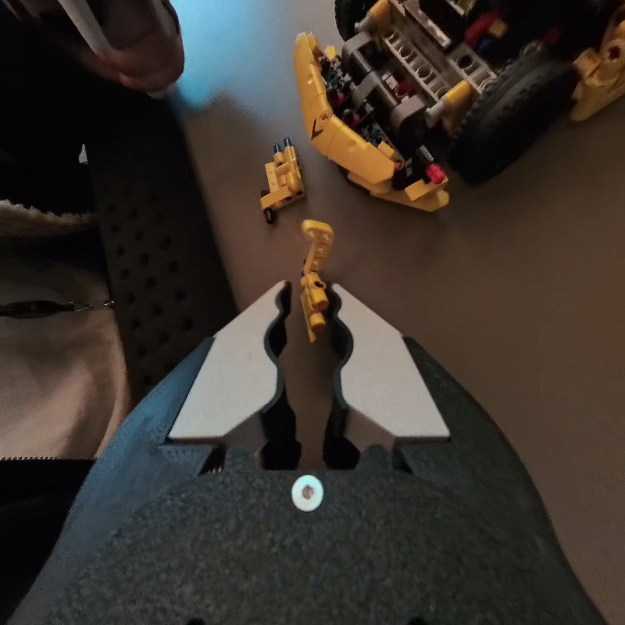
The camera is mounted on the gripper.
Q1. What's the camera depth reading for the grey tabletop at (473, 304)? Measure in millimeters. Reply in plain English.
A1. The camera sees the grey tabletop at (473, 304) at a depth of 124 mm.

Q2. Tell me the distance from the viewpoint to the blurred yellow angled beam at (316, 270). Measure in millimeters. Reply in plain English.
A2. From the lens, the blurred yellow angled beam at (316, 270) is about 136 mm away.

Q3. Quick check: how far is the blurred yellow angled beam at (316, 270) from the small yellow sub-assembly at (282, 172)? Measure in millimeters. Reply in plain English.
A3. The direct distance between the blurred yellow angled beam at (316, 270) and the small yellow sub-assembly at (282, 172) works out to 79 mm.

Q4. Let me know how far beyond the surface at (586, 104) the small yellow sub-assembly at (282, 172) sits along the viewing direction. Measure in millimeters. Reply in plain English.
A4. The range offset of the small yellow sub-assembly at (282, 172) beyond the surface at (586, 104) is 66 mm.

Q5. Looking at this photo, is the surface at (199, 274) farther from the camera than the surface at (54, 240)?
A5. No.

Q6. The surface at (342, 464) is how far from the camera? Measure in millimeters. Reply in plain English.
A6. From the viewpoint of this photo, the surface at (342, 464) is 142 mm away.

